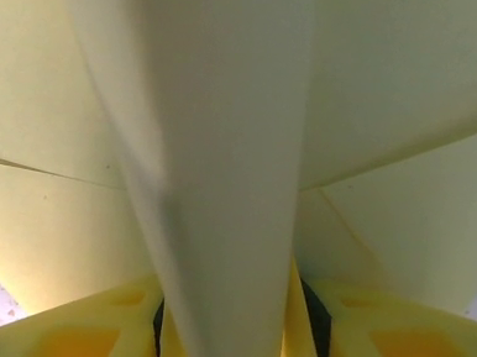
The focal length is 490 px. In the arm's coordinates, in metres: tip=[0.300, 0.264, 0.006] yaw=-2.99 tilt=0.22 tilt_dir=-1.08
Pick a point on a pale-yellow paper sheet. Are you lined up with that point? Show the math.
Pale-yellow paper sheet: at (472, 84)
Where the gripper would land: (241, 297)
Gap right in the picture ≈ 0.038 m
Gap up in the picture ≈ 0.042 m
Picture right, in the arm's axes = (cos(yaw), sin(yaw)) = (cos(-2.99), sin(-2.99)) = (-0.989, -0.151)
Picture up, in the arm's axes = (-sin(yaw), cos(yaw)) = (0.151, -0.989)
Move = gap right × picture right + gap up × picture up = 0.038 × (-0.989, -0.151) + 0.042 × (0.151, -0.989) = (-0.031, -0.047) m
Goal = tip + move = (0.300, 0.264) + (-0.031, -0.047) = (0.269, 0.217) m
Length of the move = √((-0.031)² + (-0.047)²) = 0.056 m
Lined up (within 0.02 m)? 0.056 ≥ 0.02, so no
